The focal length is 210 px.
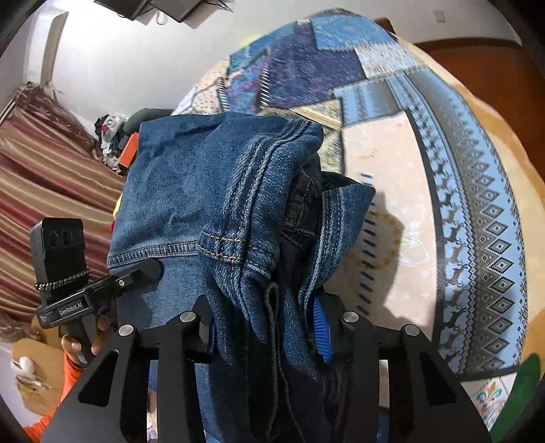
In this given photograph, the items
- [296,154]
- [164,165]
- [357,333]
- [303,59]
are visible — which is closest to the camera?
[357,333]

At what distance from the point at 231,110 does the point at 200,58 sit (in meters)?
1.131

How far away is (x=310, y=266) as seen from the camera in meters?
0.098

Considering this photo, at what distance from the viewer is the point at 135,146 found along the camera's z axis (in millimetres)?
1315

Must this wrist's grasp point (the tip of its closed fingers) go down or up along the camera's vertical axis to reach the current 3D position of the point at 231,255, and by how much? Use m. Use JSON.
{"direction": "up", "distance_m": 0.024}

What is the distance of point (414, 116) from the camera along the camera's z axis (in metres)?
0.154

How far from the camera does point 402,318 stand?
111mm

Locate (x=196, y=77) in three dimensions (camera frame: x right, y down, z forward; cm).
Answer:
(-51.4, -109.6, 122.1)

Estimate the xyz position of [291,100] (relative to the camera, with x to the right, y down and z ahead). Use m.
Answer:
(0.046, -0.222, 0.327)

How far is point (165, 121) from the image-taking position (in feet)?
0.567

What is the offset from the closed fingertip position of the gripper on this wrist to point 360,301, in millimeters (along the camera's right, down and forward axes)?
(70, 20, 9)

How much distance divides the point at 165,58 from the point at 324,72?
56.12 inches

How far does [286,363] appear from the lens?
8.1cm

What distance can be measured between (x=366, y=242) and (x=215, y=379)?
14.0 centimetres

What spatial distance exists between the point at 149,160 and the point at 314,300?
185 millimetres

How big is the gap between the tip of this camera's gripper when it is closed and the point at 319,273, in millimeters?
43

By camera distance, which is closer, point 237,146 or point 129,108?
point 237,146

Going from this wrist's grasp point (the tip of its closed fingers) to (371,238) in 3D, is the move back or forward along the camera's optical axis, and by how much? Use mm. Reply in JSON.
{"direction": "forward", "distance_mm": 21}

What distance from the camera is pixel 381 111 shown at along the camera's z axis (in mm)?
191

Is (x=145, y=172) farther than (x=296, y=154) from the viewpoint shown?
Yes

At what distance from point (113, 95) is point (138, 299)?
2.111 metres

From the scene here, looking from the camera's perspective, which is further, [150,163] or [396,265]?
[150,163]

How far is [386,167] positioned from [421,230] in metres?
0.069

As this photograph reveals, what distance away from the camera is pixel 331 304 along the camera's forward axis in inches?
3.32

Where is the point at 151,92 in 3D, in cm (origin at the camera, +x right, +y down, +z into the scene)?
(-94.9, -110.9, 130.7)

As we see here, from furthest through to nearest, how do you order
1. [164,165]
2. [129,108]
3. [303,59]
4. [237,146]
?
[129,108]
[303,59]
[164,165]
[237,146]

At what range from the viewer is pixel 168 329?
2.72 inches
